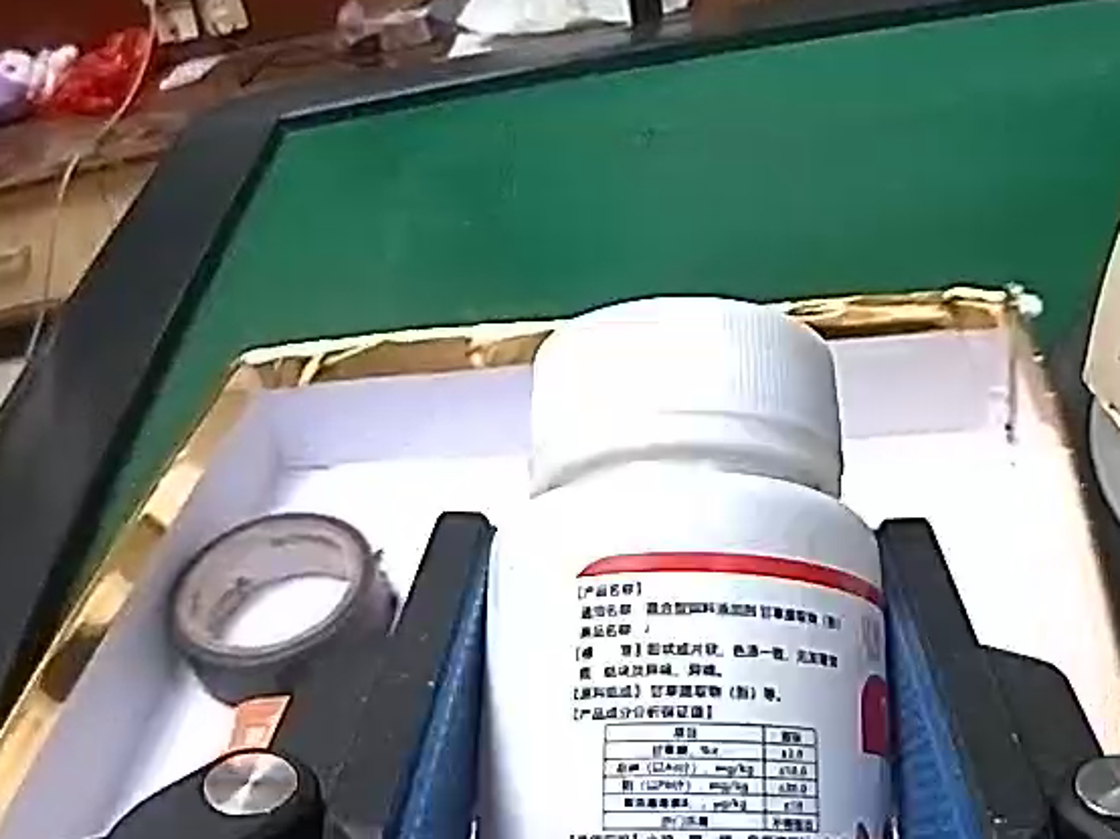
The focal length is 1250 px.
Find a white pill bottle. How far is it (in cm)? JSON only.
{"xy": [686, 674], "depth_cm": 8.7}
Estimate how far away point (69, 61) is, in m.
2.184
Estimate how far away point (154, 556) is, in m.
0.291
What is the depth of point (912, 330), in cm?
33.4
